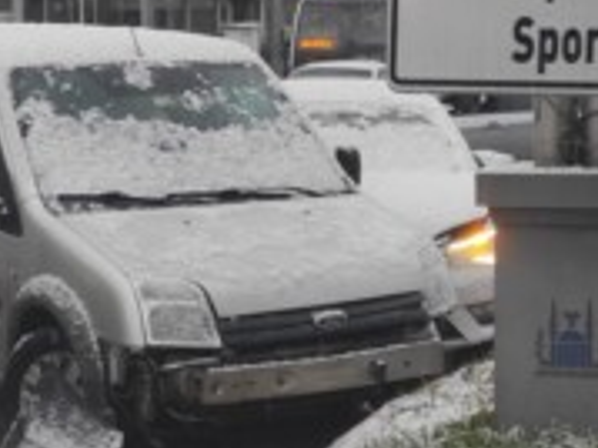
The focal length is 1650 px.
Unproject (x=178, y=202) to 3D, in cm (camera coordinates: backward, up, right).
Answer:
(-728, 10, -54)

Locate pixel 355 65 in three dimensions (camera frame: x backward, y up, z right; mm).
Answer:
(-17561, 1686, 591)

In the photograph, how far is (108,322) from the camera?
6.38m

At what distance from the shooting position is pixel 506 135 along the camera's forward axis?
14.3 metres

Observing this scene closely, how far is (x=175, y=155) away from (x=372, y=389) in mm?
1602

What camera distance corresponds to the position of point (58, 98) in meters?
7.63

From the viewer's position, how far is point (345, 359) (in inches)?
257

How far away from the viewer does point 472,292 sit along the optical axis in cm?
835

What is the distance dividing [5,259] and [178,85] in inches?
54.7

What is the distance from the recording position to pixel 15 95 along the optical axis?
757 cm

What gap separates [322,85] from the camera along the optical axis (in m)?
11.2

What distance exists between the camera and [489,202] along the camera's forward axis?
5.99 metres

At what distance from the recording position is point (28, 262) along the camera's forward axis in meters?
6.95

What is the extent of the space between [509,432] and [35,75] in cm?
304

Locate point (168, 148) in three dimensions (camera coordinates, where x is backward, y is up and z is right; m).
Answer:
(-7.60, 0.35, -0.61)
